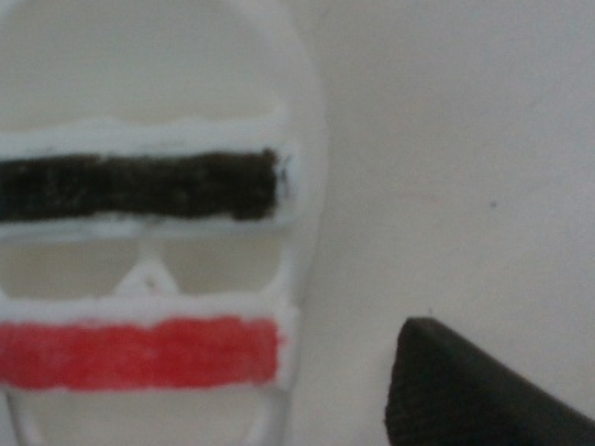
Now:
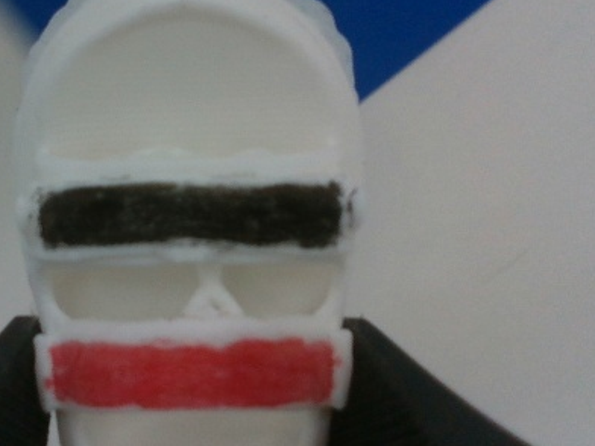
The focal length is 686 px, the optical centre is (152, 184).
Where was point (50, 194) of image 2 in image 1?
moved
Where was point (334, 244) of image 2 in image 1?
moved
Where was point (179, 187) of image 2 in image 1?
moved
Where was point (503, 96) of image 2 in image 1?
out of view
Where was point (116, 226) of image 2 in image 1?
moved
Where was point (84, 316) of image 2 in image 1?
moved
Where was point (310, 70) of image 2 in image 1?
moved
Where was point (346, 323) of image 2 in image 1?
on the gripper
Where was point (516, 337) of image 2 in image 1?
out of view
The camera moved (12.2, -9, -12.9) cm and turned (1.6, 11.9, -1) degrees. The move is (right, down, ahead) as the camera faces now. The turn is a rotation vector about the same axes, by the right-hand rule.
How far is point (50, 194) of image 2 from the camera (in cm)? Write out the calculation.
In image 1: it moved, so can't triangulate
Depth ≈ 9.2 cm
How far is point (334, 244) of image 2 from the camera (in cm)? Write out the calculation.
In image 1: it moved, so can't triangulate
Depth ≈ 9.2 cm
